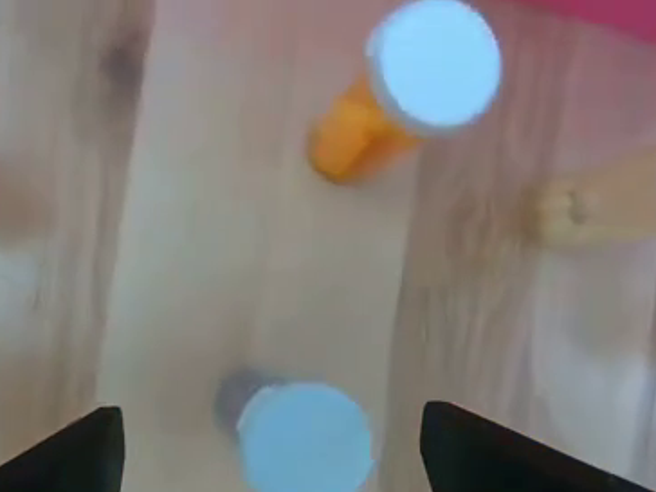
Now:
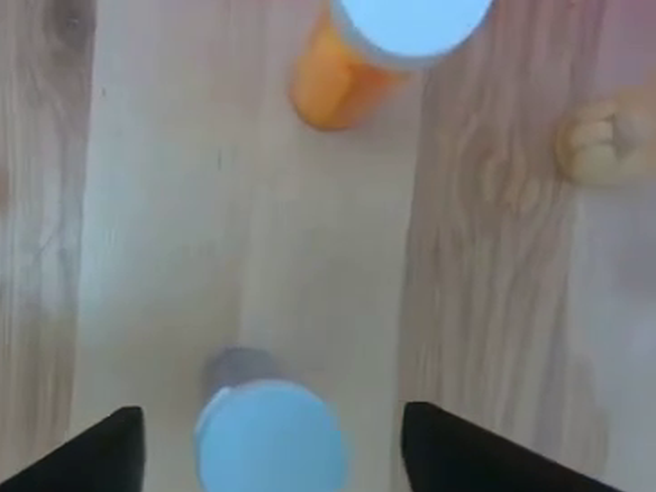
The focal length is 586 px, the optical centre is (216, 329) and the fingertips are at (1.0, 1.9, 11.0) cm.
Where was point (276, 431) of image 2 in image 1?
[312, 425]
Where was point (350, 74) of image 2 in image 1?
[372, 135]
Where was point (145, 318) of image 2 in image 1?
[166, 336]
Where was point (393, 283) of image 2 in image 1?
[387, 321]
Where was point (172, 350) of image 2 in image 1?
[188, 367]
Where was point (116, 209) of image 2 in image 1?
[148, 237]
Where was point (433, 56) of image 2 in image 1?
[444, 125]
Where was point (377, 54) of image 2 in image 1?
[401, 117]
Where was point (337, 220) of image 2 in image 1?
[342, 262]
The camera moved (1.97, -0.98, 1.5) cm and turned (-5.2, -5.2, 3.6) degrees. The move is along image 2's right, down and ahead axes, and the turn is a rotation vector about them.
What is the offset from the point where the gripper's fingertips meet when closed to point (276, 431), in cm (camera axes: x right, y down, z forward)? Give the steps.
Match in image 1: (312, 425)
Lens distortion: small
With the camera's turn undone = (312, 425) rotated by (5.2, 5.2, -3.6) degrees = (371, 364)
Shift in x = 371 − 276 = 95 px
Pixels from centre = 371 − 216 = 155 px
Depth = (focal length × move right − pixels from centre × move ahead) ÷ shift = (586 × 1.97 − 155 × 1.5) ÷ 95 = (1154.42 − 232.5) ÷ 95 = 921.92 ÷ 95 = 9.7 cm
Right of the camera = (x − centre x) × depth ÷ focal length = (276 − 216) × 9.7 ÷ 586 = 1.0 cm
Down from the camera = (y − centre y) × depth ÷ focal length = (431 − 329) × 9.7 ÷ 586 = 1.7 cm
From the fingertips = (right, down, depth) − fingertips = (1.0, 1.7, 9.7) − (1.0, 1.9, 11.0) = (0.0, -0.2, -1.3) cm
Between the fingers? yes
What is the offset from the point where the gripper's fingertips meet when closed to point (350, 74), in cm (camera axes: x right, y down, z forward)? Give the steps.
Match in image 1: (372, 135)
Lens distortion: small
With the camera's turn undone = (372, 135) rotated by (5.2, 5.2, -3.6) degrees = (422, 55)
Shift in x = 422 − 350 = 72 px
Pixels from centre = 422 − 216 = 206 px
Depth = (focal length × move right − pixels from centre × move ahead) ÷ shift = (586 × 1.97 − 206 × 1.5) ÷ 72 = (1154.42 − 309) ÷ 72 = 845.42 ÷ 72 = 11.7 cm
Right of the camera = (x − centre x) × depth ÷ focal length = (350 − 216) × 11.7 ÷ 586 = 2.7 cm
Down from the camera = (y − centre y) × depth ÷ focal length = (74 − 329) × 11.7 ÷ 586 = -5.1 cm
From the fingertips = (right, down, depth) − fingertips = (2.7, -5.1, 11.7) − (1.0, 1.9, 11.0) = (1.7, -7.0, 0.7) cm
Between the fingers? no
